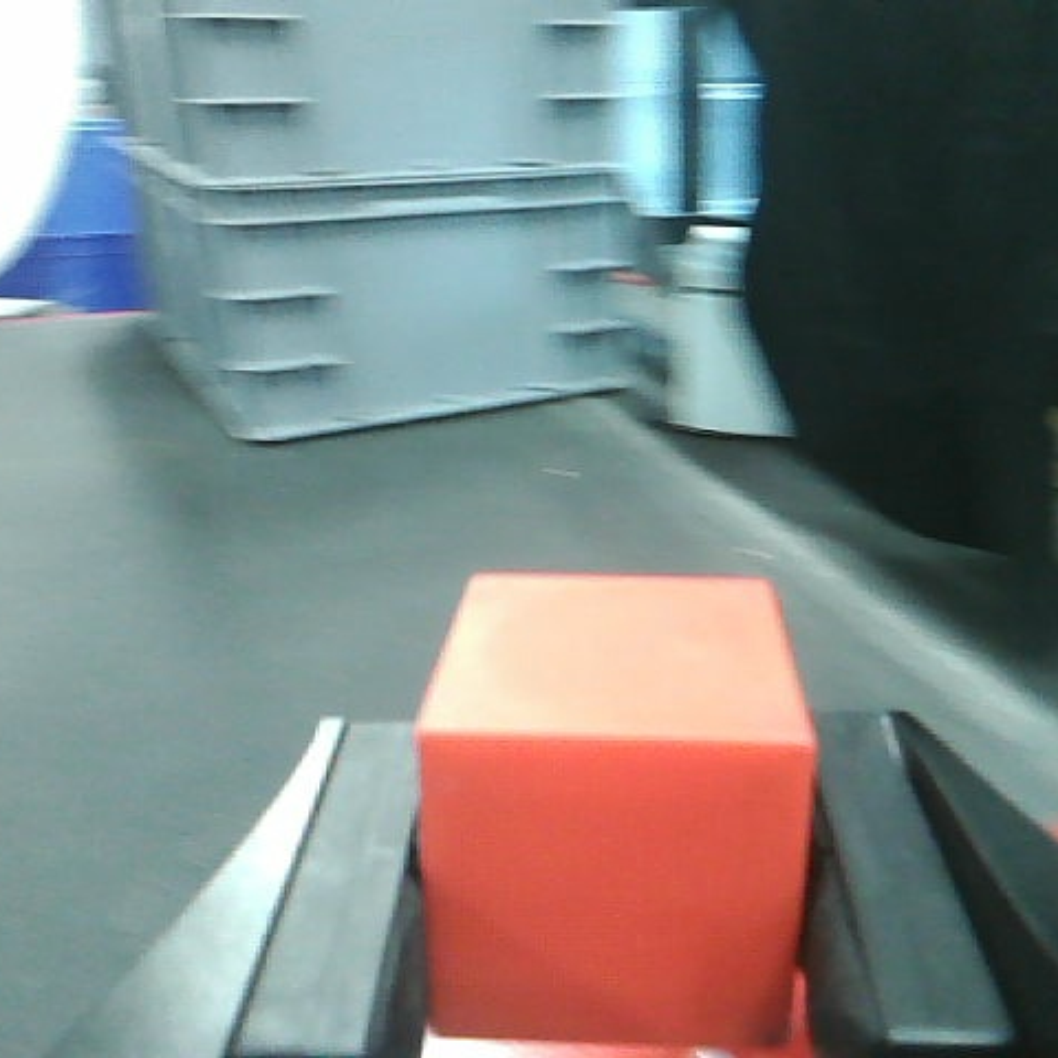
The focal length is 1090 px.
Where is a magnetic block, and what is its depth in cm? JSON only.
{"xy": [618, 743], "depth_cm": 8.6}
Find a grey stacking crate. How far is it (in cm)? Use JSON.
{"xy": [325, 303], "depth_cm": 98.5}
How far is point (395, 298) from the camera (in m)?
1.014
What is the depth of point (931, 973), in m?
0.075
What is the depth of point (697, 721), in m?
0.088
